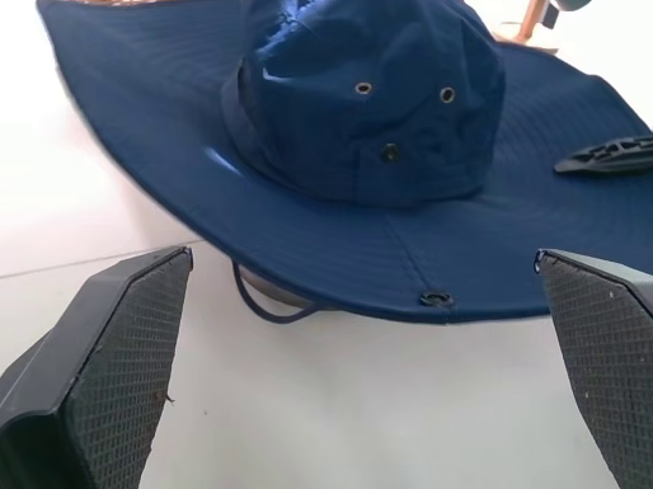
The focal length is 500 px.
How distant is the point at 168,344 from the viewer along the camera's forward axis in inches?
3.56

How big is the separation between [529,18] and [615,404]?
0.883 meters

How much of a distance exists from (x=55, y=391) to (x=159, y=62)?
0.709ft

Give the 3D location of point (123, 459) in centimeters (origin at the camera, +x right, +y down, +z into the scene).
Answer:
(-2.9, 3.0, 7.1)

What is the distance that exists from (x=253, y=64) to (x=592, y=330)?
171 millimetres

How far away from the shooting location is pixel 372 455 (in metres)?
0.283

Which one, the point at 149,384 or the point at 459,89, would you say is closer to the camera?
the point at 149,384

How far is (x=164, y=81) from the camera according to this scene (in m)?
0.229

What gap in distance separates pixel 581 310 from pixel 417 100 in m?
0.146

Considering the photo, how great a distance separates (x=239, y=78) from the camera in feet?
0.723

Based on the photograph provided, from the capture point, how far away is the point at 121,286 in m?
0.075

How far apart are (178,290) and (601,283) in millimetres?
75

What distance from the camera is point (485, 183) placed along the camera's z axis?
24.5 centimetres

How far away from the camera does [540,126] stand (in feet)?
0.923

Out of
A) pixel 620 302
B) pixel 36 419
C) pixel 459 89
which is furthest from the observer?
pixel 459 89

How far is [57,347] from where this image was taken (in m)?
0.064

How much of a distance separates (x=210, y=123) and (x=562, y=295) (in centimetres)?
17.7

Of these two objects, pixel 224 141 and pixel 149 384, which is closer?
pixel 149 384

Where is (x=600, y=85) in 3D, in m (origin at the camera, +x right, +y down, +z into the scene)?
(0.166, -0.097, 0.301)

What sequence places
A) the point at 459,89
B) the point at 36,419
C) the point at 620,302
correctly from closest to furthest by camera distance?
the point at 36,419 → the point at 620,302 → the point at 459,89

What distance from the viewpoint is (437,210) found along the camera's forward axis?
227mm

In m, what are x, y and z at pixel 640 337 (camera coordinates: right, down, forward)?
(0.046, 0.014, 0.073)

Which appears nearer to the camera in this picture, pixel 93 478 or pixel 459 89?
pixel 93 478
